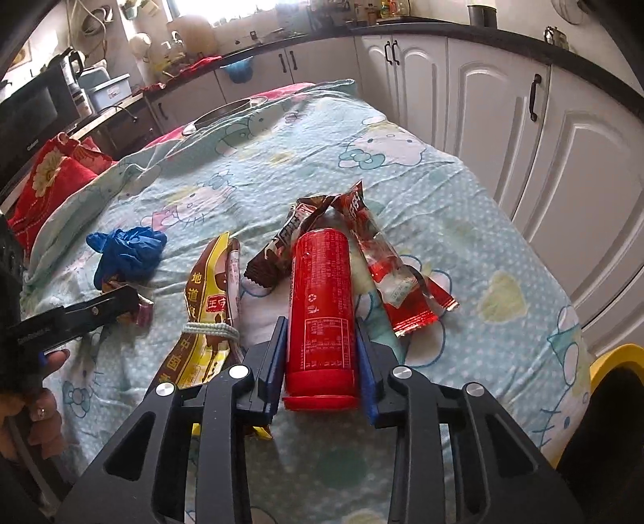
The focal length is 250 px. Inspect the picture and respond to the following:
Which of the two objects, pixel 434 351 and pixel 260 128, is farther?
pixel 260 128

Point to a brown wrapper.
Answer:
[282, 250]

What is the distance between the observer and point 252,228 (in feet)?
0.60

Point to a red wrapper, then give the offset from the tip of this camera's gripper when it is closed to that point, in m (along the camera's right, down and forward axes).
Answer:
(387,266), offset (0.035, -0.035, 0.000)

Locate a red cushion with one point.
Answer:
[52, 181]

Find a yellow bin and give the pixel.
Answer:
(604,359)

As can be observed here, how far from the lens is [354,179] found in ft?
0.65

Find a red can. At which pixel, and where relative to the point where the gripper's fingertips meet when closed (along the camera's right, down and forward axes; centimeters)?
(322, 298), offset (0.0, -2.2, -2.2)

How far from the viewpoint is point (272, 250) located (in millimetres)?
149

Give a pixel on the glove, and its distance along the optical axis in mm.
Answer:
(129,250), 159 mm

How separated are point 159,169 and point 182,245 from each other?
204 mm

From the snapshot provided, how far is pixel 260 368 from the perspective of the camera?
84 mm

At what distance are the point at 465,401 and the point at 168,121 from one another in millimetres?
1711

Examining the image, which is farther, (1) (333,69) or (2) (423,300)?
(1) (333,69)

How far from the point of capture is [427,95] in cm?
75.0

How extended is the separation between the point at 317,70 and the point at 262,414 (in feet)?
5.24

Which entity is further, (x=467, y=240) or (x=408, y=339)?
(x=467, y=240)

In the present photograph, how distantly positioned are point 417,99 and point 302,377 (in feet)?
3.71

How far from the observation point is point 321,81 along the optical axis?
46.84 inches

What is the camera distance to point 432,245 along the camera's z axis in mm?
145

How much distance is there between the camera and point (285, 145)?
0.866 ft

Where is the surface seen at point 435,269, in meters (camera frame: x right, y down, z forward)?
(0.068, 0.003, 0.135)

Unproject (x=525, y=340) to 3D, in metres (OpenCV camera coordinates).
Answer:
(0.112, 0.041, 0.095)
